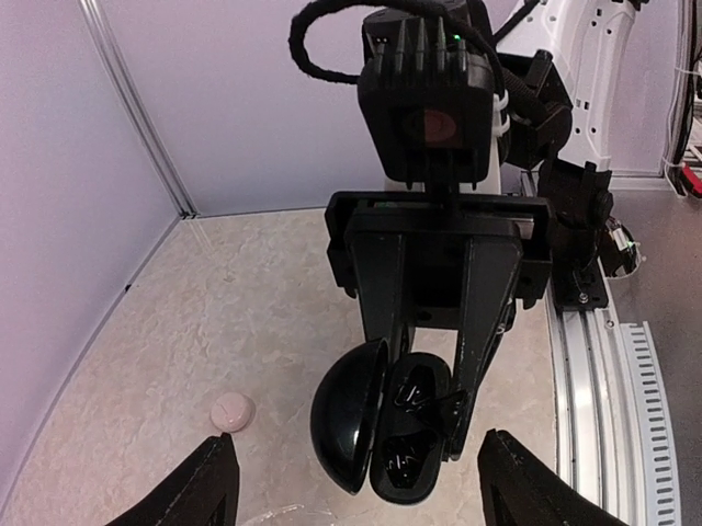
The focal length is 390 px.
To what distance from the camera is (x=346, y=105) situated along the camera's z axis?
62.5 cm

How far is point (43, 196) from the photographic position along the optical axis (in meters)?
0.510

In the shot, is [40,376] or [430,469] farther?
[40,376]

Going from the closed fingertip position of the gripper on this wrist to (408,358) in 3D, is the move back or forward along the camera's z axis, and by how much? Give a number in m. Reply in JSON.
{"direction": "forward", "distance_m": 0.024}

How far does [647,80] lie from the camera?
44.6cm

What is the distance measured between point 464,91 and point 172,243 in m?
0.762

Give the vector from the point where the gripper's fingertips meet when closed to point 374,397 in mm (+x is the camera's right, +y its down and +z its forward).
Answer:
(5, -13, 12)

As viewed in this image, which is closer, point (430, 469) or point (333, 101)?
point (430, 469)

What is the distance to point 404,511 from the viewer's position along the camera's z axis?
301mm

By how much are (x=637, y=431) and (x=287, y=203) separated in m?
0.729

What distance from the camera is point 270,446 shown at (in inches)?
14.94

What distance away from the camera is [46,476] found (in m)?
0.379

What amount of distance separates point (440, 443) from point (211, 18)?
0.704 meters

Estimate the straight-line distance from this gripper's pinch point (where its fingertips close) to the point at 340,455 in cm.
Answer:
0.5

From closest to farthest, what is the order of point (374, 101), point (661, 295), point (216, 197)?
point (374, 101) < point (661, 295) < point (216, 197)

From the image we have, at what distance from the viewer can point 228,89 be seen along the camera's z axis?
25.33 inches

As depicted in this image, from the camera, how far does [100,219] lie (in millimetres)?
636

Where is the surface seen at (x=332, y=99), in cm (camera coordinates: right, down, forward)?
(-3.3, -28.1, 62.1)

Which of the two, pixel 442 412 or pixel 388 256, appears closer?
pixel 442 412

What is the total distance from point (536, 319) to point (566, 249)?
0.329 ft

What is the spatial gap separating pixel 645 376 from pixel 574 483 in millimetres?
144

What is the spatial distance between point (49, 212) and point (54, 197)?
0.088 ft

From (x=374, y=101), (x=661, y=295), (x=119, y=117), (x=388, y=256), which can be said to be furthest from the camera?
(x=119, y=117)

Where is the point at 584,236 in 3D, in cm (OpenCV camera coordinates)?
(27.7, -3.3, 40.6)

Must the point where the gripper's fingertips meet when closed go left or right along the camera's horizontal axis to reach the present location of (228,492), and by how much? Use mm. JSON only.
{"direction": "left", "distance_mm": 34}

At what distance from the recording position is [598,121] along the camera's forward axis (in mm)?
321

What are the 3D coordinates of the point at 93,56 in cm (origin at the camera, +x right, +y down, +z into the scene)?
(-51.5, -41.3, 57.4)
